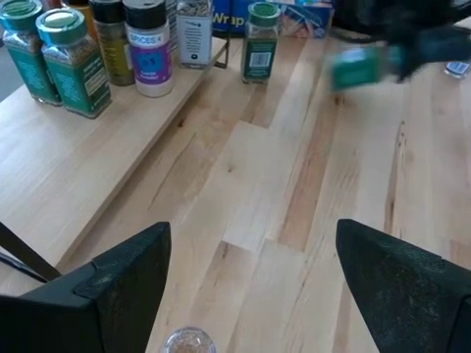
### If the gripper's lateral error is its position minus the jar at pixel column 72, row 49's, with rightward positive in the camera view, is that error negative or positive?
positive

### To centre the black lid at pixel column 143, row 18 in a zoomed-in view, which direction should the view window pan, right or left?
left

### A person faces the camera. To push the black lid at pixel column 143, row 18 toward the jar, which way should they slide it, their right or left?
right

### Turned upside down by a half turn, would the image show the green lid at pixel column 60, row 24 in its right half?
yes

